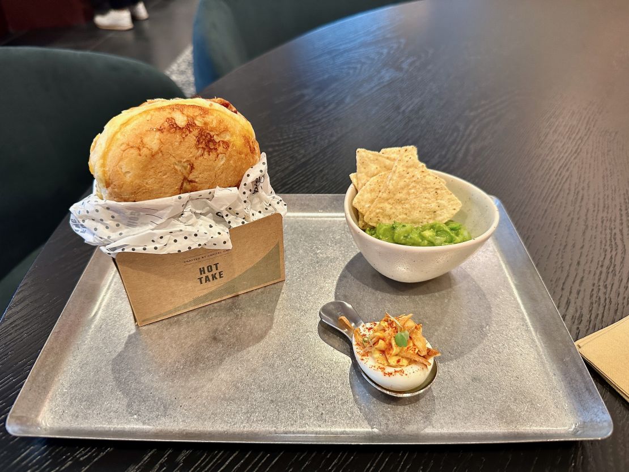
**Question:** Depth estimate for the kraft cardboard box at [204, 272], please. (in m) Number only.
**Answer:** 0.383

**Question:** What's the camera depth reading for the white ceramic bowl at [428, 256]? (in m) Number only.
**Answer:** 0.373

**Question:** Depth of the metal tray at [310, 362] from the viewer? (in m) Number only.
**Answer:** 0.359

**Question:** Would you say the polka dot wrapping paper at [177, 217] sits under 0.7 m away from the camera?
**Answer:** yes

